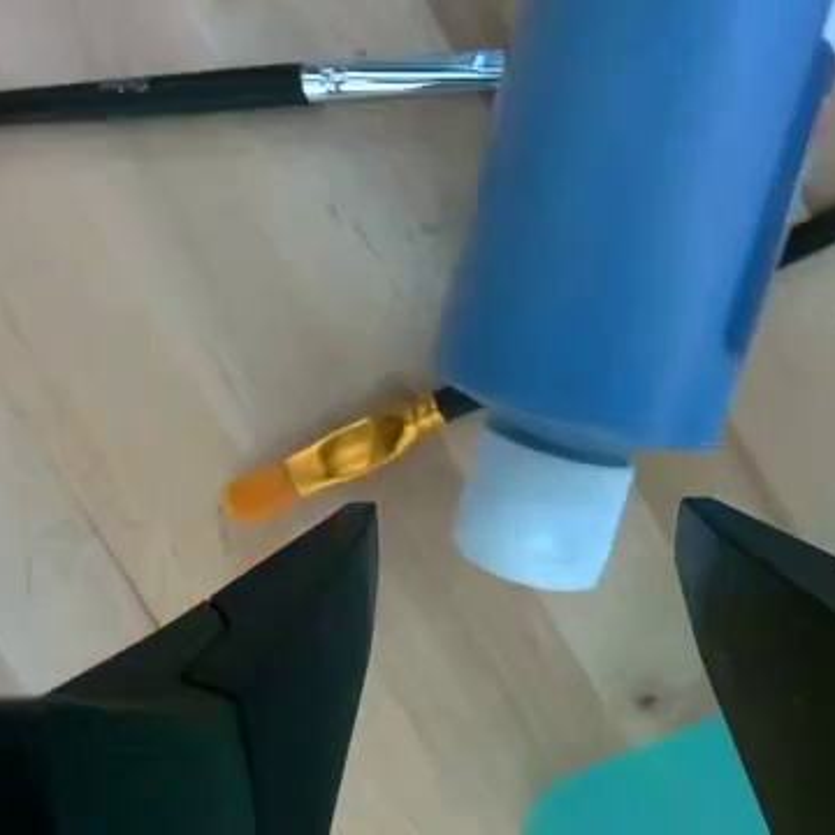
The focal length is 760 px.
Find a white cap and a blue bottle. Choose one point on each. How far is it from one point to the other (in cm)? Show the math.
White cap: at (541, 499), depth ≈ 11.9 cm
Blue bottle: at (659, 100), depth ≈ 10.2 cm
Difference in the image plane ≈ 5.8 cm
Depth difference = 11.9 - 10.2 = 1.7 cm
Distance = √(difference in the image plane² + depth difference²) = √(5.8² + 1.7²) = 6.0 cm
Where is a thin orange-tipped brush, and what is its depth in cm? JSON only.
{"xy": [372, 441], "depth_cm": 16.4}
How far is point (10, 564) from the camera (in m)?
0.191
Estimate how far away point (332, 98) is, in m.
0.154
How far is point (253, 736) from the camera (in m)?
0.061
